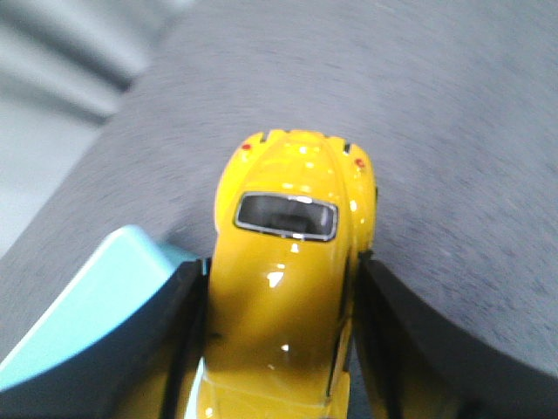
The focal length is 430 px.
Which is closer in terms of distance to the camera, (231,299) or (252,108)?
(231,299)

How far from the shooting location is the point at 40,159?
1.384ft

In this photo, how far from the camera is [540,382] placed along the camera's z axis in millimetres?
64

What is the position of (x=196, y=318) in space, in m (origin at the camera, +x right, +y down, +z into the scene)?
(-0.021, 0.032, 0.107)

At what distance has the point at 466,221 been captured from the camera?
0.299 meters

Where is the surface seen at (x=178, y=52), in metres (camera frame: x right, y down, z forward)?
(-0.109, -0.148, 0.463)

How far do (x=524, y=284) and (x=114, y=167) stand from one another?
38.4 cm

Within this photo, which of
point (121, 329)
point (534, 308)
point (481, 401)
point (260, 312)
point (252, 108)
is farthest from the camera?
point (252, 108)

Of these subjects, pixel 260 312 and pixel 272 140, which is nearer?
pixel 260 312

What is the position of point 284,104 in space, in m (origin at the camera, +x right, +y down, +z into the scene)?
(0.004, -0.078, 0.391)

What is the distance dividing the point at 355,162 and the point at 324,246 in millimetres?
33

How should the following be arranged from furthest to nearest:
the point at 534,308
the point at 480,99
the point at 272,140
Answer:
1. the point at 480,99
2. the point at 534,308
3. the point at 272,140

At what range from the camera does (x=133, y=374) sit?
0.069 meters

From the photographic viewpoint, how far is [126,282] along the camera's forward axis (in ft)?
1.036

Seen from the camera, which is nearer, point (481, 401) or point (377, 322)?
point (481, 401)

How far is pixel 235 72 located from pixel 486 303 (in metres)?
0.297

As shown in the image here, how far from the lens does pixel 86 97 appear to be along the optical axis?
425 mm

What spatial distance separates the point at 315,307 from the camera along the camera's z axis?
0.359 feet

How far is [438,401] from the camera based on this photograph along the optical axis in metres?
0.068

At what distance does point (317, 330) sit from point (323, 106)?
28.7 centimetres

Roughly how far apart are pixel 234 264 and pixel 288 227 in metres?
0.017

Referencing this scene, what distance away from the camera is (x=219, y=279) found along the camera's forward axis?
0.113m

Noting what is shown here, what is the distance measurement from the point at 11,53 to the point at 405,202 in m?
0.334
